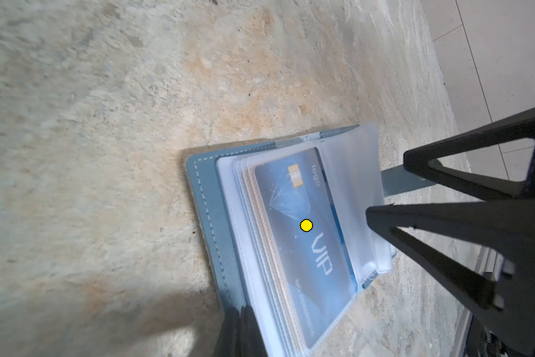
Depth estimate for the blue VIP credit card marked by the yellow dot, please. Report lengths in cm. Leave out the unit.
12.1
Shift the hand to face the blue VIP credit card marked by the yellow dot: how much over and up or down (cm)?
3.7 right and 1.7 up
